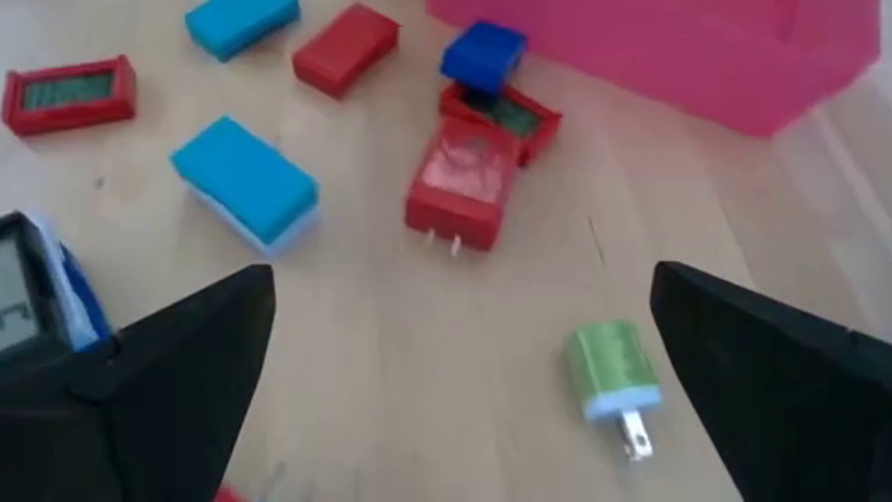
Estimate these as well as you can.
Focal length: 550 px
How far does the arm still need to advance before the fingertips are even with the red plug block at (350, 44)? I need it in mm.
234 millimetres more.
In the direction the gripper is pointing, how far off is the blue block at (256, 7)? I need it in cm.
25.7 centimetres in the pointing direction.
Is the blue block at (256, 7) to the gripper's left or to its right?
I'm going with left.
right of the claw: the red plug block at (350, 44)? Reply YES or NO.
NO
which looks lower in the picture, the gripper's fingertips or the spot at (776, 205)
The gripper's fingertips are lower in the picture.
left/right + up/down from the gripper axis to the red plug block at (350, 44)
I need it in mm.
Go 52 millimetres left and 26 millimetres up.
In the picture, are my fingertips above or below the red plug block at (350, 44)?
In the picture, the fingertips are below the red plug block at (350, 44).
